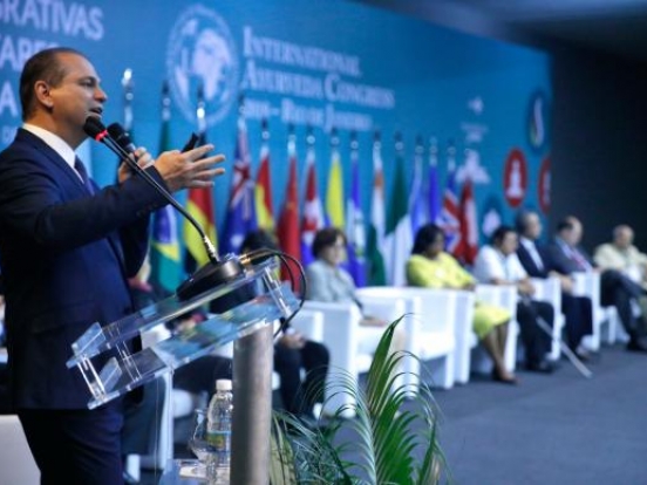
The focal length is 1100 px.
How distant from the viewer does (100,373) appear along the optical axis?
1.63 meters

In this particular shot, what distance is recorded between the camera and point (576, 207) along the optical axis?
11942mm

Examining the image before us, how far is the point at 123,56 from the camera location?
232 inches

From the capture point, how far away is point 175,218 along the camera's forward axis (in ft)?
19.4

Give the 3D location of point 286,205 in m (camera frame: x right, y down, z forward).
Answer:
(-0.23, -0.23, 6.89)

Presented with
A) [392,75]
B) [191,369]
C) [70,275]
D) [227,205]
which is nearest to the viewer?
[70,275]

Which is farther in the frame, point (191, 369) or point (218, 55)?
point (218, 55)

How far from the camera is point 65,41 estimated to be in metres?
5.52

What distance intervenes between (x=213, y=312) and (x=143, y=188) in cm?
322

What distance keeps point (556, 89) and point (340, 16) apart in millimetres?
4366

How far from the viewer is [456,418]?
19.5ft

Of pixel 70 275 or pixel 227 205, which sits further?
pixel 227 205

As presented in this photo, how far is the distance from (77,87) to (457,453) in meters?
3.39

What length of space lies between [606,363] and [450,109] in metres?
2.40

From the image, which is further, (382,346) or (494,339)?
(494,339)

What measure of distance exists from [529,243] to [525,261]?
214 mm

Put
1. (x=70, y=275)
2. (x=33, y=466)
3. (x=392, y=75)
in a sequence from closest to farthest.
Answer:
(x=70, y=275) → (x=33, y=466) → (x=392, y=75)

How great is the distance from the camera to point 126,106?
5.69 metres

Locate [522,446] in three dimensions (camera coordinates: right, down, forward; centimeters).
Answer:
(96, 99, 530)

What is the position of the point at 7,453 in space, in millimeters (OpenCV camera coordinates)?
(-831, 557, 2896)

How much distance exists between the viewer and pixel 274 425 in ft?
6.13

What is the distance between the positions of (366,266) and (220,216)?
160cm

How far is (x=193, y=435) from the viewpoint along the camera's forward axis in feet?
7.38
